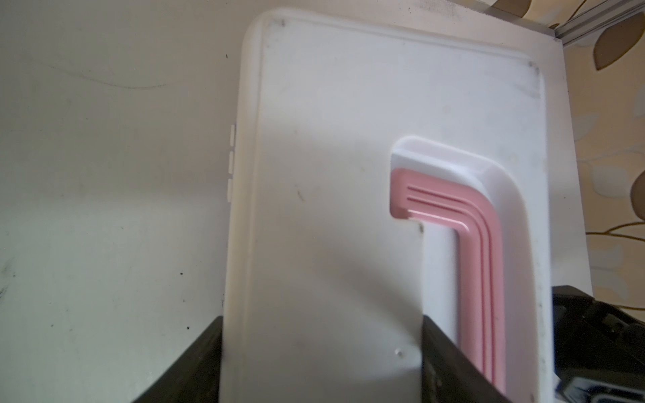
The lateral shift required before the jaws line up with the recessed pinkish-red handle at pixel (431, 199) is 4.7 centimeters right.
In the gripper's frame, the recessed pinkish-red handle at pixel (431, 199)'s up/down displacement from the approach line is 4.6 centimeters up.
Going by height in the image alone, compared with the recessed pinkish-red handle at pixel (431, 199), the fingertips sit lower.
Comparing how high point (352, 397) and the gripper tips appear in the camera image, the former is lower.
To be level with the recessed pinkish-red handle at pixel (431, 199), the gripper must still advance 2.3 centimeters.
